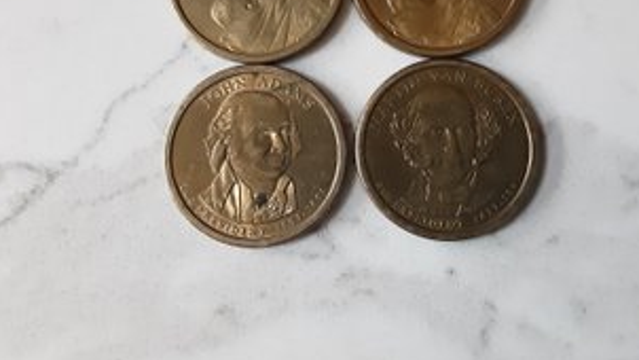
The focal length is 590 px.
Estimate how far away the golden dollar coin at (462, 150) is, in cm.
8.5
